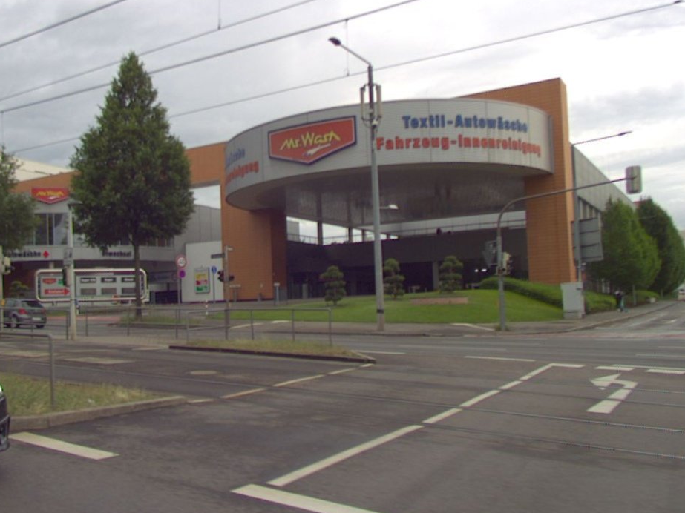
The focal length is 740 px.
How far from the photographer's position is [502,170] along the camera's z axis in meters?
62.5

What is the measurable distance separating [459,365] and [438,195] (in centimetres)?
5870

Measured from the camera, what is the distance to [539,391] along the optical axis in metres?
12.1

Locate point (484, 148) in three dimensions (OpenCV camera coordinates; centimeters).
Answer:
(1058, -803, 6009)

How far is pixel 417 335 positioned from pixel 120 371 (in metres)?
19.1

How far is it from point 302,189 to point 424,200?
52.7ft

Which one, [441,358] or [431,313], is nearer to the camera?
[441,358]

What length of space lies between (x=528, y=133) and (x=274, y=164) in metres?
20.4

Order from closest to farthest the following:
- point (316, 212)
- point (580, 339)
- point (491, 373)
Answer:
point (491, 373), point (580, 339), point (316, 212)

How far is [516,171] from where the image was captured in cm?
6383

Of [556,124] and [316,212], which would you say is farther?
[316,212]

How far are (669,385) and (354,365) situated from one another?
18.3ft

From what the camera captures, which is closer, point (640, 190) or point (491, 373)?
point (491, 373)

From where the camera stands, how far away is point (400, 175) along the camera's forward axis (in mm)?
61445

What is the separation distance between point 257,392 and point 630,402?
5.20 m

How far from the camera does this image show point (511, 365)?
1608 centimetres

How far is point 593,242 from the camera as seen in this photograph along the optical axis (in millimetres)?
47098

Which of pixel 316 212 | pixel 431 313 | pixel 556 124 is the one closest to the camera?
pixel 431 313

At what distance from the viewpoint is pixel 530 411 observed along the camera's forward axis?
998 cm

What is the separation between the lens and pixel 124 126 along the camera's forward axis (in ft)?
123

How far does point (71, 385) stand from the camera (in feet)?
36.5

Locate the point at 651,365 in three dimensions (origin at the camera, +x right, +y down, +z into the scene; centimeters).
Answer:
(624, 220, 1667)

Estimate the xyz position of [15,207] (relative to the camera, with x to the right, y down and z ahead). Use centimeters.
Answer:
(-2044, -307, 4384)
